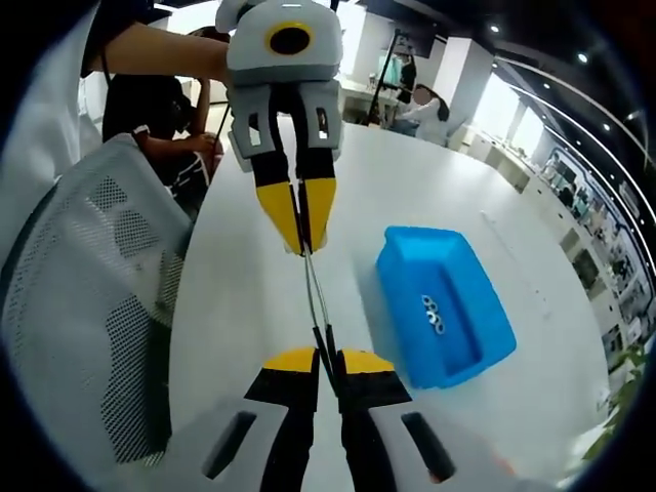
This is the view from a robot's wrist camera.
If you measured straight from point (472,223) to point (387,289) with a ruler, what would you get in centimetres? Return JSON.
Answer:
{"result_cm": 29.4}
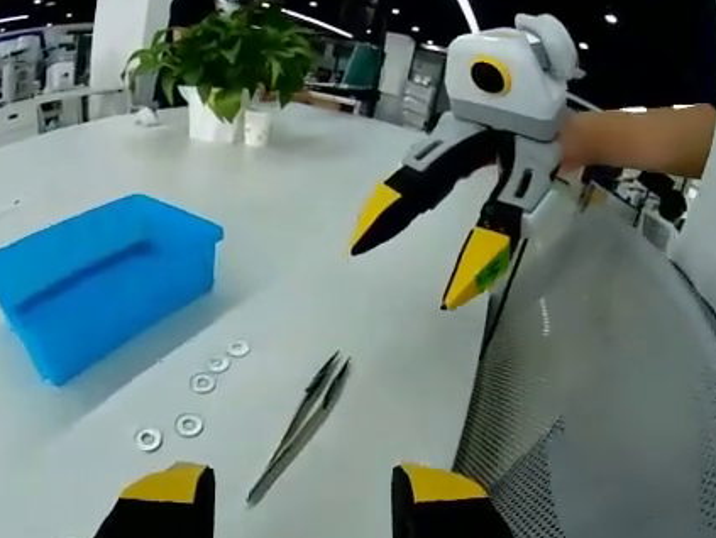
If you measured straight from point (351,136) to point (298,381) with a ruler, what would you get in centimetres? Return JSON.
Answer:
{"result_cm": 100.2}
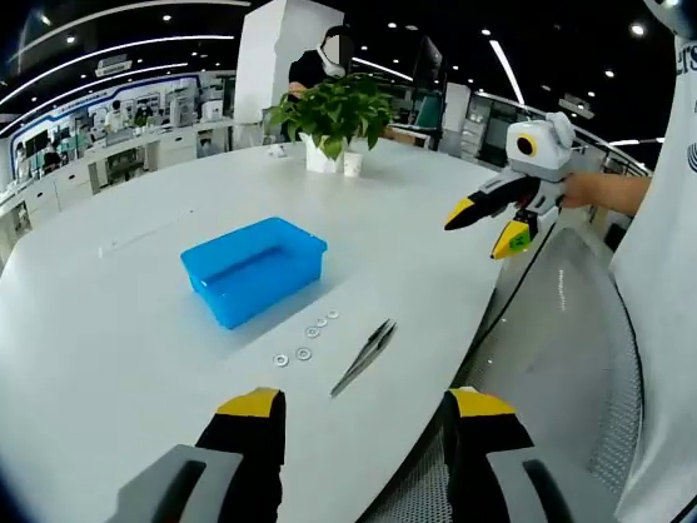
If you measured straight from point (487,174) to point (516,349) with a ruler, what would you get in centimetres? Return JSON.
Answer:
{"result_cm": 136.2}
